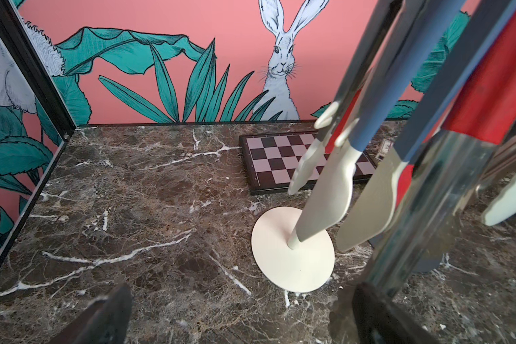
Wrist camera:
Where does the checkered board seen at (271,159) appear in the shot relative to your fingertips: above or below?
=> above
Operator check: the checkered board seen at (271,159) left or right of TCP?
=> right
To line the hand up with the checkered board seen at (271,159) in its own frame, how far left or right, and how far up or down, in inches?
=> right by 2.7 in, down by 4.7 in
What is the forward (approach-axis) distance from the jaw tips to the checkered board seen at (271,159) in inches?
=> ~14.6 in
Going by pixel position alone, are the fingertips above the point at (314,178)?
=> no
